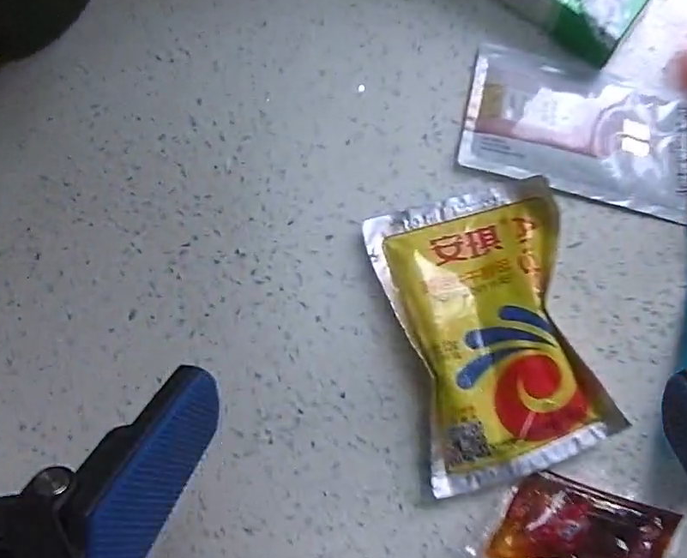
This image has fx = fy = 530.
Depth reading at the speckled countertop at (171, 196)? Use centimetres.
19.2 cm

Say which is more distant from the camera: the surface at (487, 443) or the surface at (246, 174).
The surface at (246, 174)

Find the depth of the yellow foil sachet at (487, 336). Use centimetres.
16.4 cm

